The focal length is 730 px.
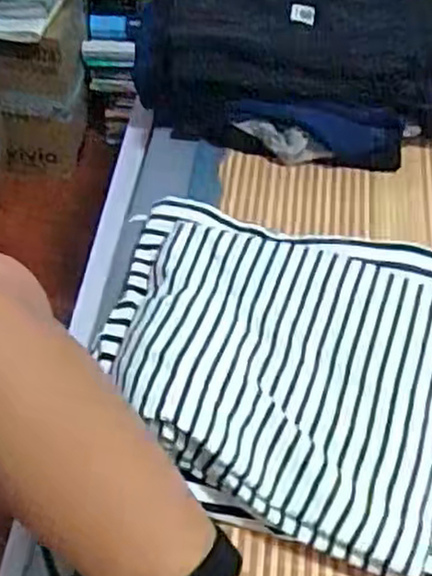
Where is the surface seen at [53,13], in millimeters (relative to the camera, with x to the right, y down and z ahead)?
(-224, -380, 975)

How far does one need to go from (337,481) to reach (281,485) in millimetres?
33

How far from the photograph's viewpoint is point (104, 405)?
35.0cm

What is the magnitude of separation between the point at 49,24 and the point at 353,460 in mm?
772

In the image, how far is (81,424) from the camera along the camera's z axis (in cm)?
34.3

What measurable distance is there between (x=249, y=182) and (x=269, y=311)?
0.680 ft

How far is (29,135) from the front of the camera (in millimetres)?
1174

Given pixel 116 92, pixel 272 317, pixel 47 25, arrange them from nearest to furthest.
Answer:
1. pixel 272 317
2. pixel 47 25
3. pixel 116 92

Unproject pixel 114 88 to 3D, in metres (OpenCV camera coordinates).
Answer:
(-0.169, -0.332, 1.188)

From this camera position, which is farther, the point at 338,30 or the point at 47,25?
the point at 47,25

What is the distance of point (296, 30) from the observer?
0.67m

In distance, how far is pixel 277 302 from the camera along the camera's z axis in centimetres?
51.9

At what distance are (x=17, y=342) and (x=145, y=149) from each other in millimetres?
402

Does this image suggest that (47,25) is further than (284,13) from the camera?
Yes

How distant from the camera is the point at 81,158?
1.21 meters

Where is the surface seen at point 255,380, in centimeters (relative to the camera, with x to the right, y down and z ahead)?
(2.4, 5.7, 46.7)

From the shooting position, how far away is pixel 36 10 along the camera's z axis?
38.03 inches

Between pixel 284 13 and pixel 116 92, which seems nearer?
pixel 284 13

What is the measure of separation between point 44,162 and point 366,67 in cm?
70.1

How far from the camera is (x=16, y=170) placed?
122.9 cm

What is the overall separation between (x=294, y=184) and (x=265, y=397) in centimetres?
27.9

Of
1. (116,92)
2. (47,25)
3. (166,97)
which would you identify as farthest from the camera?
(116,92)

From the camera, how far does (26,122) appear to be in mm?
1153
